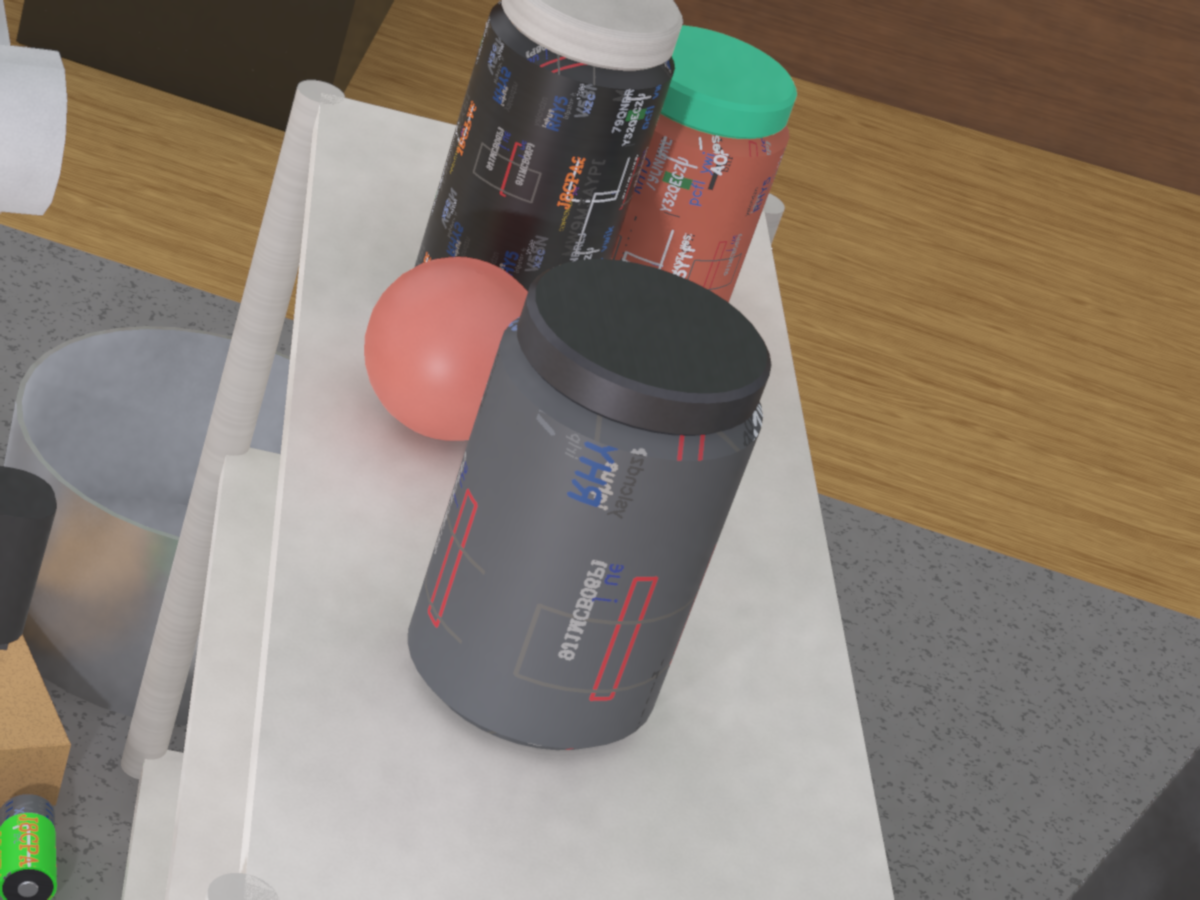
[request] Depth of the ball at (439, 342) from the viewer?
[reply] approx. 0.97 m
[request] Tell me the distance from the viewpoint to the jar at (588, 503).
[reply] approx. 0.82 m
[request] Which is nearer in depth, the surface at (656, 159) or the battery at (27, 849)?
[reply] the surface at (656, 159)
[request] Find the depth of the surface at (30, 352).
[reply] approx. 1.69 m
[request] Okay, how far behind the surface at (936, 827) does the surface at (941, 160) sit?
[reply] approx. 2.35 m
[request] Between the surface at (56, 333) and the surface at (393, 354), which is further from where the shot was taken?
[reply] the surface at (56, 333)
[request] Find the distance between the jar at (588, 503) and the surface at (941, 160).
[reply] approx. 3.15 m
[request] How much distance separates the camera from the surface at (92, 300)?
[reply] approx. 1.75 m
